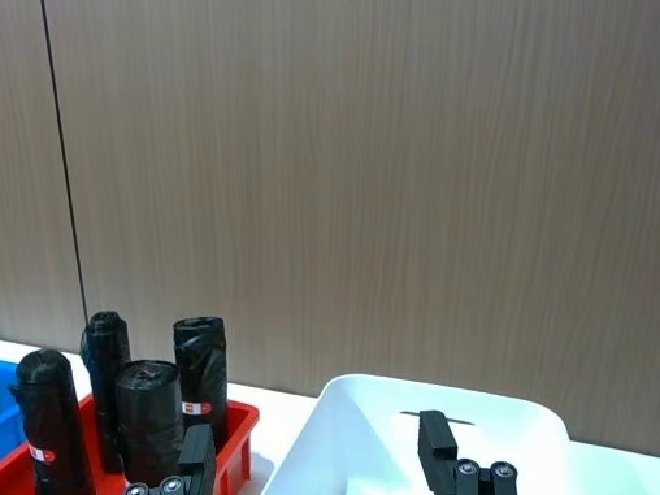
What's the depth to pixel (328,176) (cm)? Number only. 56.7
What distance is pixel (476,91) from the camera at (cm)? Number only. 50.7
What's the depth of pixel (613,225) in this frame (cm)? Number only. 50.2
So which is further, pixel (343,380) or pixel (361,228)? pixel (361,228)
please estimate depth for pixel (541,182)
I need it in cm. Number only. 51.1
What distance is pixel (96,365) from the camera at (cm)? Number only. 45.1
